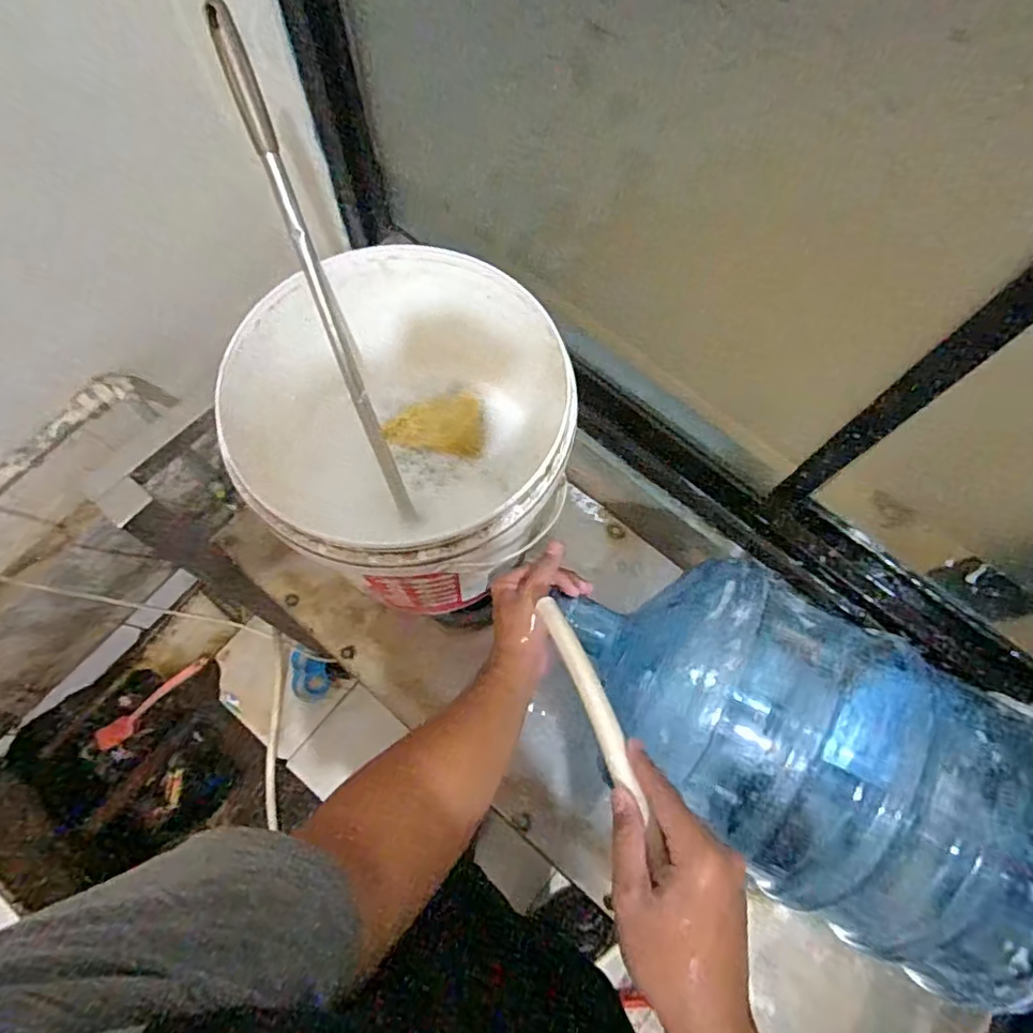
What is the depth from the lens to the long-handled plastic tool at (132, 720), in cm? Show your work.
Opposite edges: (94, 745), (209, 661)
Real span across the view ~ 32.7 cm
Span in the image = sqrt((209 - 94)**2 + (745 - 661)**2) = 142 px
Focal length ~ 620 px
Depth = focal length * real span / span in the image = 620 * 32.7 / 142 = 142.8 cm
